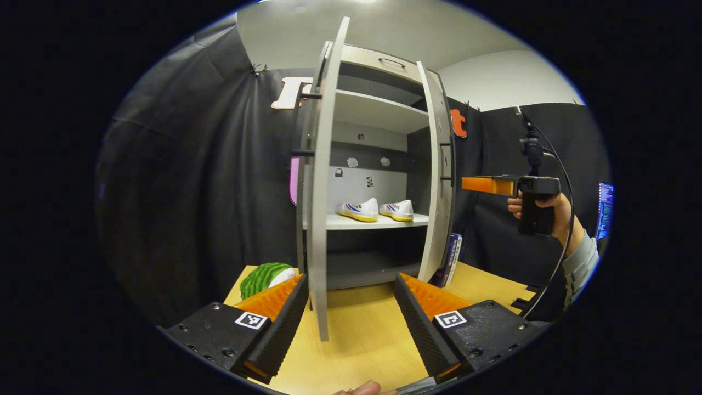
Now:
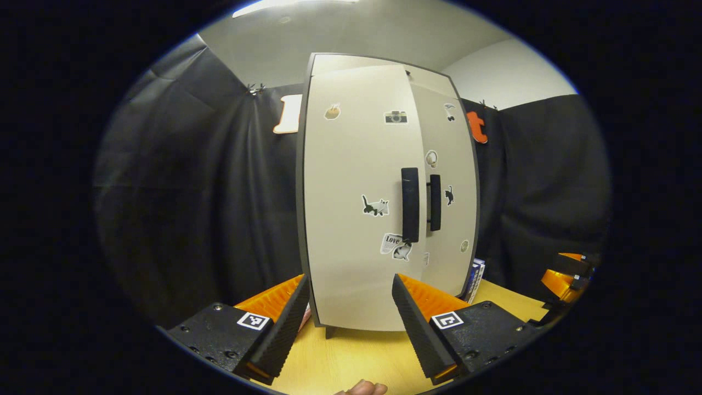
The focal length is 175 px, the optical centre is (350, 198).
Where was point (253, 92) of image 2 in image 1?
[257, 71]
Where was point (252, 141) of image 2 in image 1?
[248, 114]
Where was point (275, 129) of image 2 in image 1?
[273, 104]
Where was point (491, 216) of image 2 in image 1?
[466, 205]
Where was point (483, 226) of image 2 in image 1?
[459, 213]
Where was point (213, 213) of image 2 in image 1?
[205, 174]
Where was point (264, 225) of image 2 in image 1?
[249, 194]
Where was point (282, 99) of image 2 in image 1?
[283, 79]
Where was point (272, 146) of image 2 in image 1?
[267, 120]
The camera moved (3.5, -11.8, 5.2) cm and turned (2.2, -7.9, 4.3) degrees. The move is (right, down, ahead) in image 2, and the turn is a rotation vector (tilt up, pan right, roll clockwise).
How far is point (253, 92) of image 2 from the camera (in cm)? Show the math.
In image 1: (257, 71)
Lens distortion: too large to triangulate
Depth by eye ≈ 82.1 cm
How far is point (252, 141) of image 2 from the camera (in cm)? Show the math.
In image 1: (248, 114)
Lens distortion: too large to triangulate
Depth by eye ≈ 81.1 cm
